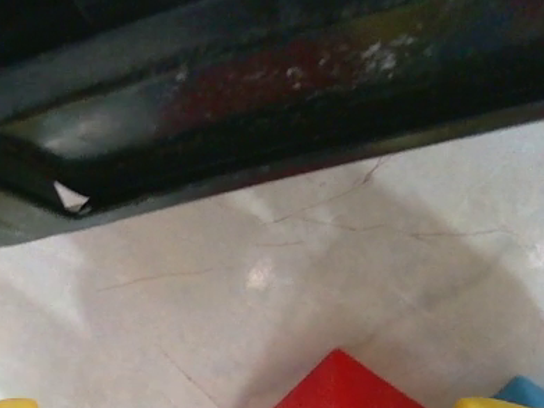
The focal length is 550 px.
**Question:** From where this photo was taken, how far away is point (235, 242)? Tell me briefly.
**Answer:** In camera coordinates, point (235, 242) has a depth of 100 millimetres.

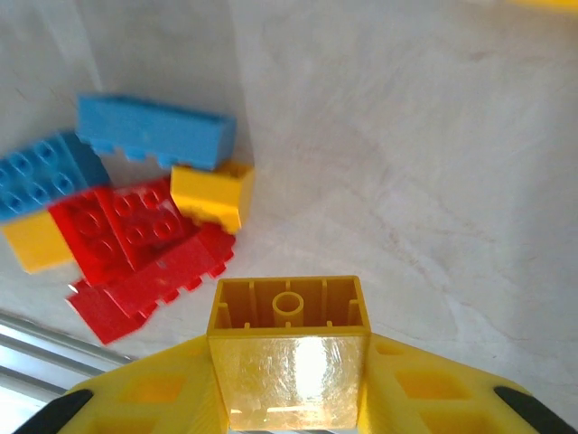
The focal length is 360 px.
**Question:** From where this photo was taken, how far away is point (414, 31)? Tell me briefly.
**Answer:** In camera coordinates, point (414, 31) has a depth of 154 millimetres.

